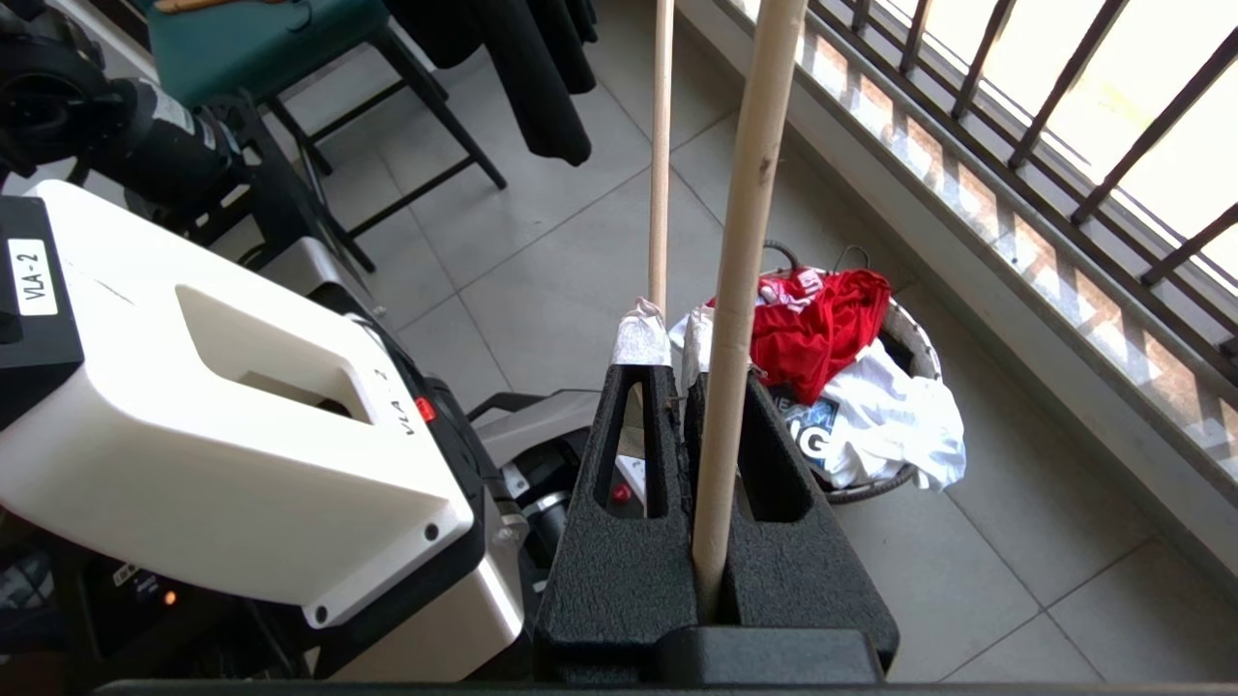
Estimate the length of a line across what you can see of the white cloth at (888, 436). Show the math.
Real size ≈ 20.0 cm
Opposite edges: (830, 381), (942, 487)
Size in pixels = √((942 - 830)² + (487 - 381)²) = 154 px
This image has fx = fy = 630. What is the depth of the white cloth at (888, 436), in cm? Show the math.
Depth = focal length × real size / size in pixels = 630 × 20.0 / 154 = 81.8 cm
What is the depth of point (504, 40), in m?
0.745
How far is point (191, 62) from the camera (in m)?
1.078
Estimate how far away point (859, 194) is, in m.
1.278
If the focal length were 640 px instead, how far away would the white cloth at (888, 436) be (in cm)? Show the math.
Depth = focal length × real size / size in pixels = 640 × 20.0 / 154 = 83.1 cm
